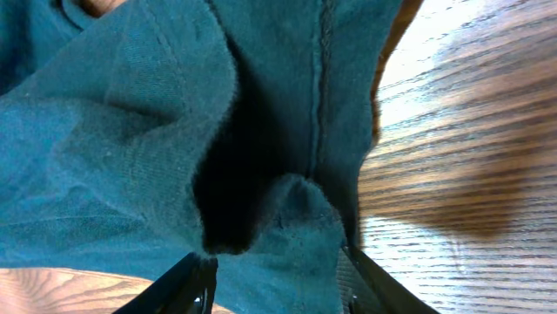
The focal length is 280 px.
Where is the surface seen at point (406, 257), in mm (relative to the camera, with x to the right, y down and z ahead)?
(50, 39, 107)

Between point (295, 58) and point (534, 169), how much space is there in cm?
7.8

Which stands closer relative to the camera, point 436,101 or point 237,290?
point 436,101

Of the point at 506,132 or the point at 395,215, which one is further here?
the point at 395,215

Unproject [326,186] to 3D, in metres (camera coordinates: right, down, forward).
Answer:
(0.019, 0.012, 0.108)

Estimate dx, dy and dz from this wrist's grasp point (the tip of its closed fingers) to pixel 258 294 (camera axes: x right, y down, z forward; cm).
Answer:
(-0.9, 3.7, 5.1)

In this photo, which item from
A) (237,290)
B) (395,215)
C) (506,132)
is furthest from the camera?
(237,290)

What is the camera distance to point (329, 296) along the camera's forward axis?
0.125 metres

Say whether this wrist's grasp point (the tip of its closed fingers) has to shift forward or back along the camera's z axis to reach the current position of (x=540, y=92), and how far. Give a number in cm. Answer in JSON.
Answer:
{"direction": "back", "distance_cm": 2.0}

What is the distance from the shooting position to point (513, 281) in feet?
0.299

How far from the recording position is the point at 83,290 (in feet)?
0.981

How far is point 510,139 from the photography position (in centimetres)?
8.1

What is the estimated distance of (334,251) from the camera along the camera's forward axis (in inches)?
4.40

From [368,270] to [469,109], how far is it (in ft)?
0.186

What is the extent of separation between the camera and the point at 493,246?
9.1cm

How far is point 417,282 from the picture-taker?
10.8cm

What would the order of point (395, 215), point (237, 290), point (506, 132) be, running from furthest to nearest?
point (237, 290)
point (395, 215)
point (506, 132)

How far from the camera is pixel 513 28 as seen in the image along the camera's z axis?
74 mm

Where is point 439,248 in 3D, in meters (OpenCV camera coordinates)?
(0.058, 0.033, 0.100)

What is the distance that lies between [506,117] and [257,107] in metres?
0.077

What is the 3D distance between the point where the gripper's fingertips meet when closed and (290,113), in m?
0.051

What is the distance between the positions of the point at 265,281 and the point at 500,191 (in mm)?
104

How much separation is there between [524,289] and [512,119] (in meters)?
0.056

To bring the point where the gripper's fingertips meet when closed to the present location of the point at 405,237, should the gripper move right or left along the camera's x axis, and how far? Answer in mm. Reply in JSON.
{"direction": "right", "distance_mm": 49}

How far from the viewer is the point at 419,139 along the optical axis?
93 mm

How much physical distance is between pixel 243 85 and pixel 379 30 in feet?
0.157
